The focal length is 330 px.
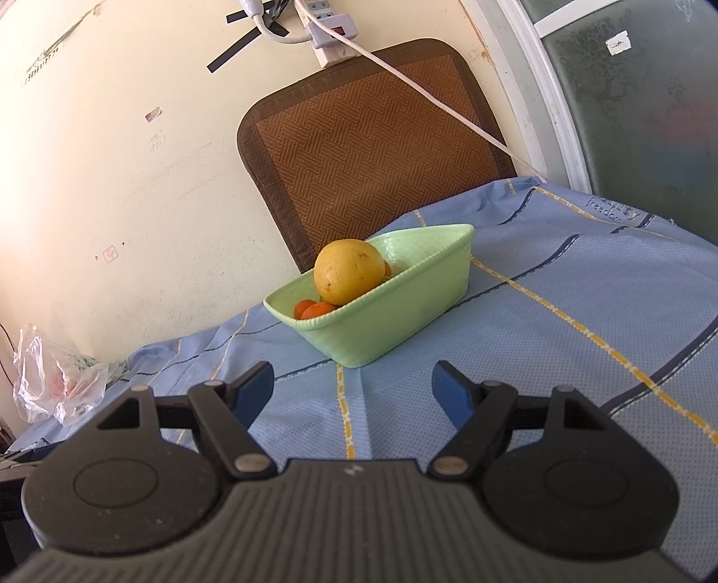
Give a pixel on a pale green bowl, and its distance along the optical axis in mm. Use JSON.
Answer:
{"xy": [404, 314], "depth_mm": 245}

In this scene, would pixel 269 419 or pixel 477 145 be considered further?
pixel 477 145

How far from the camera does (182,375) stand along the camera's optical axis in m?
0.401

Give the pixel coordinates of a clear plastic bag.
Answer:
[59, 376]

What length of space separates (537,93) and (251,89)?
1.523 ft

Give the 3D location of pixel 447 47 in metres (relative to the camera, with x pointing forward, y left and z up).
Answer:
(0.425, -0.154, 0.392)

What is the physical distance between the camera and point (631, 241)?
206 mm

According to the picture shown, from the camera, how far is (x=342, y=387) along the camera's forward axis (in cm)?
22.9

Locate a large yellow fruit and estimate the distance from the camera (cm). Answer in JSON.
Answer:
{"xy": [350, 271], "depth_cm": 27.7}

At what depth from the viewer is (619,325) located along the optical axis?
0.154 m

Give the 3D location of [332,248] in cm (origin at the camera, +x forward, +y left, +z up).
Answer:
(29.0, 1.8, 3.5)

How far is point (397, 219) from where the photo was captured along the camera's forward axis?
502 mm

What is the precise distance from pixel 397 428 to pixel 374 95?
0.451 m

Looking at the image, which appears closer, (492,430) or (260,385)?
(492,430)

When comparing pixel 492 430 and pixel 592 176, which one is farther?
pixel 592 176

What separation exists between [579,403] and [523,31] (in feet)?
1.687

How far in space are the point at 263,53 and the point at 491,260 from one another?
46.3 centimetres

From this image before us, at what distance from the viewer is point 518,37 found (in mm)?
354

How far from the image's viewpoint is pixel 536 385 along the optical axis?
0.508ft

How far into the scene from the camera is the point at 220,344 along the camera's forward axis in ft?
1.530
